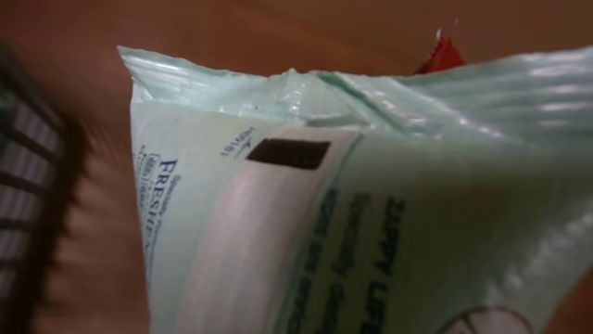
Q1. From the camera, how far is the spot at (109, 300)? Round it.
A1. 35 centimeters

Q2. Which is closer: the spot at (180, 18), the spot at (109, 128)?
A2. the spot at (109, 128)

Q3. Work out how far the spot at (157, 47) is from the camera's viewpoint. Round it.
A3. 45 centimeters

Q4. Of the spot at (31, 135) and the spot at (157, 27), which is a longer way from the camera?
A4. the spot at (157, 27)

Q5. How far is the spot at (215, 52) from me, looking through this camera? Round it.
A5. 47 centimeters

